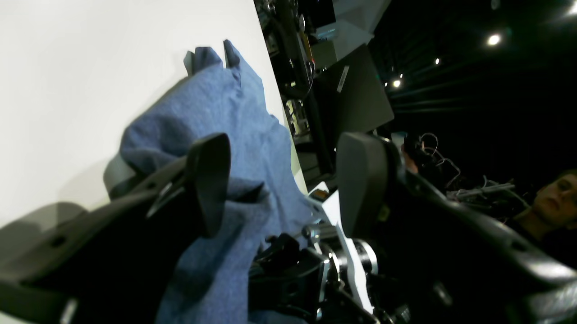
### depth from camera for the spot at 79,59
6.1 inches

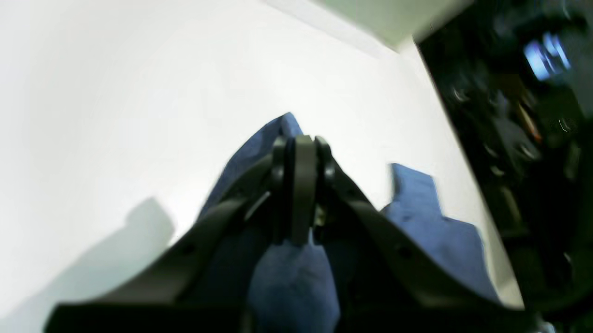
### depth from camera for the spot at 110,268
6.8 inches

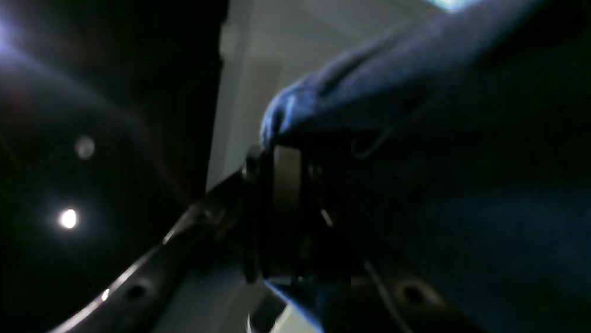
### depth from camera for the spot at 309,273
3.9 inches

